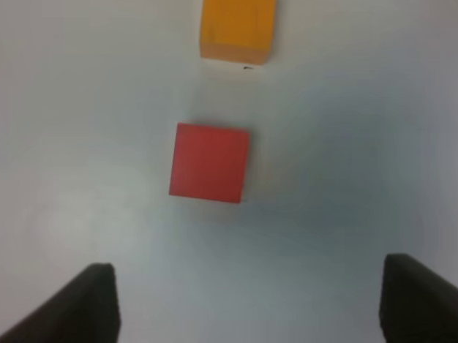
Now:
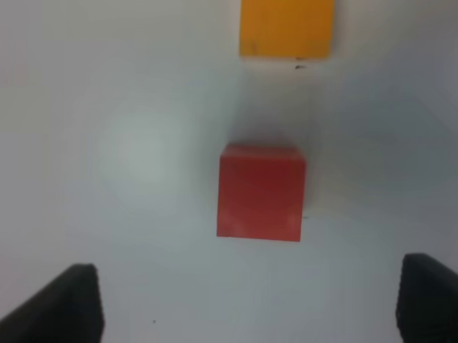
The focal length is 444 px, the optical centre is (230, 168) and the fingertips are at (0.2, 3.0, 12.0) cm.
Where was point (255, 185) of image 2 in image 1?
[205, 151]
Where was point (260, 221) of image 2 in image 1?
[207, 183]
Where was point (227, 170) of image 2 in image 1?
[183, 136]
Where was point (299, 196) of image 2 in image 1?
[242, 163]
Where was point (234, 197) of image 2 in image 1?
[187, 160]
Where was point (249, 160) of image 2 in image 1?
[201, 128]
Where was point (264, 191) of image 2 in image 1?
[212, 157]
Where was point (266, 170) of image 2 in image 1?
[216, 138]
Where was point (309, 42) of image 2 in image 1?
[255, 38]
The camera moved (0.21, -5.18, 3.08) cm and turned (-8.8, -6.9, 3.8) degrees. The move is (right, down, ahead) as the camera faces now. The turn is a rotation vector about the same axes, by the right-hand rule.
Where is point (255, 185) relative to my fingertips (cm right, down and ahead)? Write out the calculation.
Match in image 1: (205, 151)
Lens distortion: small
Without the rotation = (205, 151) rotated by (8.8, 6.9, -3.8) degrees = (255, 82)
Parallax in y = 82 - 185 = -103 px
Pixels from centre = 82 - 168 = -86 px
Depth = (focal length × move down - pixels from centre × move ahead) / parallax = (444 × (-5.18) - (-86) × 3.08) / (-103) = (-2299.92 - (-264.88)) / (-103) = -2035.04 / (-103) = 19.8 cm
Right of the camera = (x - centre x) × depth / focal length = (255 - 230) × 19.8 / 444 = 1.1 cm
Down from the camera = (y - centre y) × depth / focal length = (185 - 168) × 19.8 / 444 = 0.8 cm
Offset = (right, down, depth) - fingertips = (1.1, 0.8, 19.8) - (0.2, 3.0, 12.0) = (0.9, -2.2, 7.8) cm
Would closing now pinch that exact spot? no
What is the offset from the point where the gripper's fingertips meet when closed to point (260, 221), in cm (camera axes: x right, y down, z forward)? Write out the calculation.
Match in image 1: (207, 183)
Lens distortion: small
Without the rotation = (207, 183) rotated by (8.8, 6.9, -3.8) degrees = (259, 114)
Parallax in y = 114 - 221 = -107 px
Pixels from centre = 114 - 168 = -54 px
Depth = (focal length × move down - pixels from centre × move ahead) / parallax = (444 × (-5.18) - (-54) × 3.08) / (-107) = (-2299.92 - (-166.32)) / (-107) = -2133.6 / (-107) = 19.9 cm
Right of the camera = (x - centre x) × depth / focal length = (260 - 230) × 19.9 / 444 = 1.3 cm
Down from the camera = (y - centre y) × depth / focal length = (221 - 168) × 19.9 / 444 = 2.4 cm
Offset = (right, down, depth) - fingertips = (1.3, 2.4, 19.9) - (0.2, 3.0, 12.0) = (1.1, -0.6, 7.9) cm
Would closing now pinch that exact spot? no
